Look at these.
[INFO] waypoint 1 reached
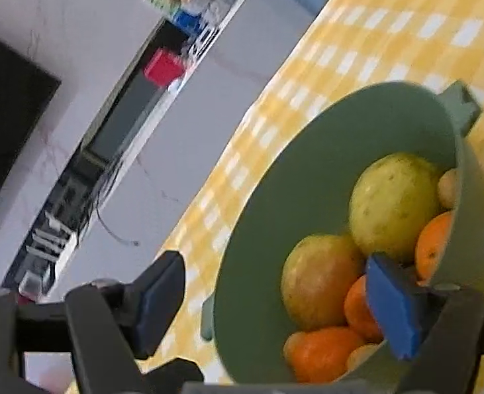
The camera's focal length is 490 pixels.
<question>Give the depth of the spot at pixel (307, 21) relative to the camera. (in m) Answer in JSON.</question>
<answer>{"estimate_m": 1.8}</answer>
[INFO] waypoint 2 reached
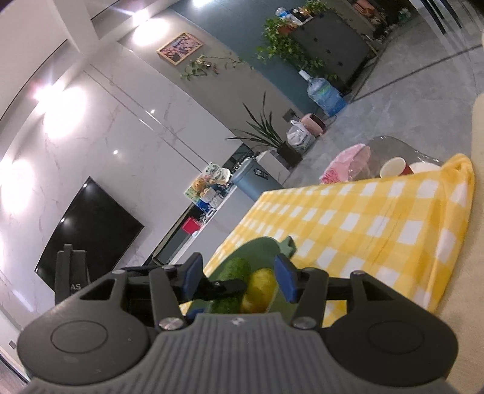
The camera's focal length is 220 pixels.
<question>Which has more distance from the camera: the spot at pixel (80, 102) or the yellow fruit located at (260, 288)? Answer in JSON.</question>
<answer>{"estimate": "spot at pixel (80, 102)"}</answer>
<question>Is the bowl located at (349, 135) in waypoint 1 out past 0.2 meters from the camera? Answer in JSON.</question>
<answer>{"estimate": true}</answer>
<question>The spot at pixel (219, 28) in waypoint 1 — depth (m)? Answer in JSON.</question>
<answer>{"estimate_m": 1.8}</answer>
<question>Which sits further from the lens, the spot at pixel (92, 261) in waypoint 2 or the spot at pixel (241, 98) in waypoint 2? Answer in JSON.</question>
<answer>{"estimate": "spot at pixel (241, 98) in waypoint 2"}</answer>
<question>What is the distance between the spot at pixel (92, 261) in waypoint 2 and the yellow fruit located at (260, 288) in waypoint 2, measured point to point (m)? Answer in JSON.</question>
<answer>{"estimate_m": 2.0}</answer>
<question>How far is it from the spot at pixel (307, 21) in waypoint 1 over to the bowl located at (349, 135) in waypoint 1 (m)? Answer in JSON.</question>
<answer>{"estimate_m": 1.6}</answer>
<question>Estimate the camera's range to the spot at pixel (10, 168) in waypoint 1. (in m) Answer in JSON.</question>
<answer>{"estimate_m": 1.9}</answer>
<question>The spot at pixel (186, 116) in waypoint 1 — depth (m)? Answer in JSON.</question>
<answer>{"estimate_m": 1.8}</answer>
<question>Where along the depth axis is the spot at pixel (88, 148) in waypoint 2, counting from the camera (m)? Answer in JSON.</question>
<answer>{"estimate_m": 1.8}</answer>
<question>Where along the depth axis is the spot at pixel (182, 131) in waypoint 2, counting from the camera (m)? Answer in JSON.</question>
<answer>{"estimate_m": 2.0}</answer>
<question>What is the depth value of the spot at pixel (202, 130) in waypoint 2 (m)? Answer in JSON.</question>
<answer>{"estimate_m": 2.0}</answer>
